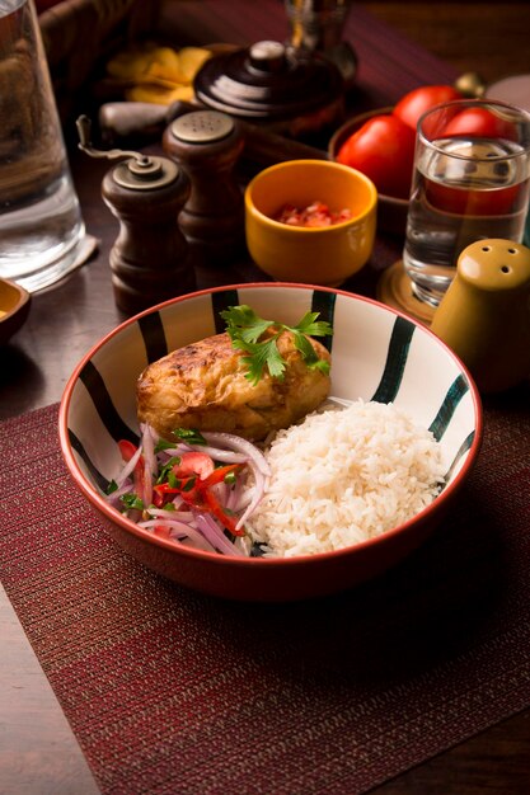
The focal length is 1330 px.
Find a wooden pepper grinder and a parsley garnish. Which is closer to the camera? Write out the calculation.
Wooden pepper grinder: at (144, 226), depth ≈ 78.7 cm
Parsley garnish: at (268, 347), depth ≈ 71.5 cm
Comparison: 71.5 < 78.7
Answer: parsley garnish
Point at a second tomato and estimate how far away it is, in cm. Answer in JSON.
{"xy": [383, 154], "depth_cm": 86.4}
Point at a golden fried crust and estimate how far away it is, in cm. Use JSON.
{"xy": [228, 390], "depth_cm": 70.1}
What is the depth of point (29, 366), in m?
0.790
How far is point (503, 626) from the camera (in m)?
0.637
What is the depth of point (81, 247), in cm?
87.8
